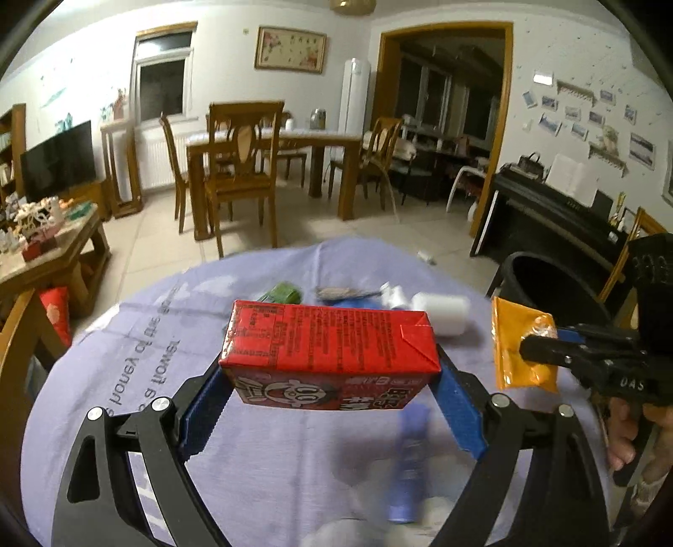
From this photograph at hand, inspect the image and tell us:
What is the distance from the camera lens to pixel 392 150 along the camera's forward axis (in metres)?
2.49

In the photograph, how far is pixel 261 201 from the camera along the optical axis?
2.15 meters

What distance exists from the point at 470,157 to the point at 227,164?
3.98 meters

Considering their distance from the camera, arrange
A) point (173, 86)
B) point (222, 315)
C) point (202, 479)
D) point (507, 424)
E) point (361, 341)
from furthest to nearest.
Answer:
point (173, 86) > point (222, 315) > point (202, 479) > point (361, 341) > point (507, 424)

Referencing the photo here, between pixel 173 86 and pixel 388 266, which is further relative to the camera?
pixel 173 86

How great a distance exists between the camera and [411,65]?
11.046 feet

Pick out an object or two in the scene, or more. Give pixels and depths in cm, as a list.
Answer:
- red drink carton [328, 341]: 10.3 cm
- wrapper [512, 341]: 15.8 cm
- black bin [547, 286]: 44.2 cm
- lilac tablecloth [252, 441]: 16.3 cm

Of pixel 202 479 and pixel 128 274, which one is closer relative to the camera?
pixel 202 479

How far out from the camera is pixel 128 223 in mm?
2200

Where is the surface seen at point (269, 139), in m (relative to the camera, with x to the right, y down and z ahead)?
(-0.413, -0.953, 1.516)

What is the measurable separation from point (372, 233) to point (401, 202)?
44.24 inches

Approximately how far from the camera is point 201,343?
0.23m

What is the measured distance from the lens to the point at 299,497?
0.430ft

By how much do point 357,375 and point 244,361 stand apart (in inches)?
1.72

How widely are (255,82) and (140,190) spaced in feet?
6.80

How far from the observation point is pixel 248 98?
275.4 cm

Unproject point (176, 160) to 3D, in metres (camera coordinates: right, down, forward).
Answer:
(-1.278, -1.011, 1.709)

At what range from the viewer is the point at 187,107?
2.45 metres
